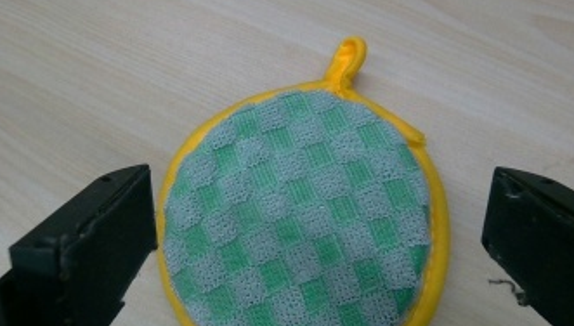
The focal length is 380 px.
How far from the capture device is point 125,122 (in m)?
0.191

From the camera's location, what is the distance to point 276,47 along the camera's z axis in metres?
0.197

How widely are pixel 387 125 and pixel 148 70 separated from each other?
0.129 m

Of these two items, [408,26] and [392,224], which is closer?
[392,224]

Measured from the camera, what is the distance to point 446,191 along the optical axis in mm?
168

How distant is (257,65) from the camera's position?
0.638ft

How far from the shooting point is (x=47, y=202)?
0.182 metres

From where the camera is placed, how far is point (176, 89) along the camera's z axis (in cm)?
19.4

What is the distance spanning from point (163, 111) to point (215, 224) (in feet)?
0.257

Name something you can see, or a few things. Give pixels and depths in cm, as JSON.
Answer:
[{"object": "pale wooden counter", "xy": [91, 54], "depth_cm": 20.5}]

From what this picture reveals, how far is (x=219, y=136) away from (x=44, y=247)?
0.309 ft

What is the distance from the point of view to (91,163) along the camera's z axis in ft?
0.610

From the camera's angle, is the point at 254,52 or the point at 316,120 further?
the point at 254,52

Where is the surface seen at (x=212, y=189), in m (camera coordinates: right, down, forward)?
(-0.029, 0.010, 0.145)

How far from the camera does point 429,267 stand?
139 millimetres

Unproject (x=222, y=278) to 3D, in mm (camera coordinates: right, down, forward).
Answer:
(-23, 42, 137)

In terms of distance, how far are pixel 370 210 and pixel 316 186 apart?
2.2cm

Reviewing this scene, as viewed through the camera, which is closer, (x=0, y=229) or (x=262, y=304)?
(x=262, y=304)
